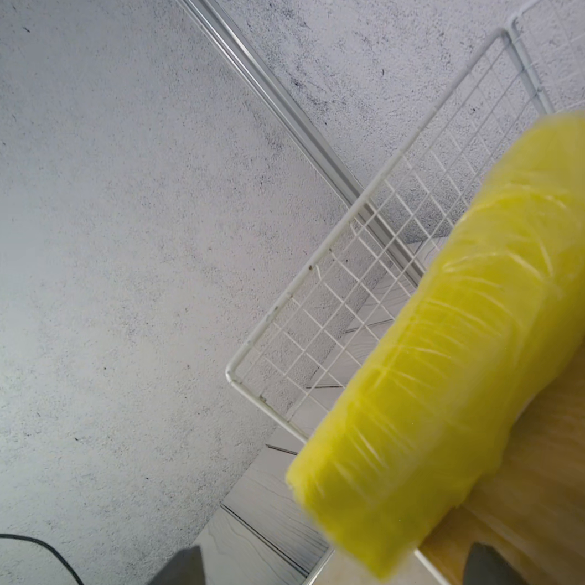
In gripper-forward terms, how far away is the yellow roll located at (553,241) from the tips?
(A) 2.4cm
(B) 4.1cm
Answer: (B)
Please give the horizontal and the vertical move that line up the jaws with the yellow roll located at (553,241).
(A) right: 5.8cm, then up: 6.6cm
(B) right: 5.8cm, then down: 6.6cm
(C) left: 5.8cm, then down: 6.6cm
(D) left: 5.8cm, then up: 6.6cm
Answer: (A)
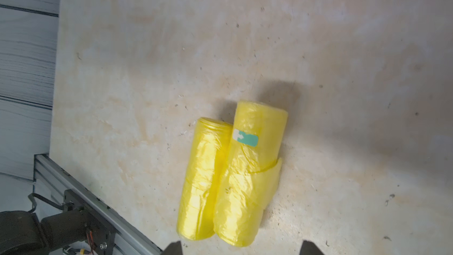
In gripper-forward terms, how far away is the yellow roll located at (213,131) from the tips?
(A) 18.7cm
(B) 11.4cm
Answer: (B)
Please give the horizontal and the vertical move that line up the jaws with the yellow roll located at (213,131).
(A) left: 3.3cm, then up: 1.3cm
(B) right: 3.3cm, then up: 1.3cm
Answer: (A)
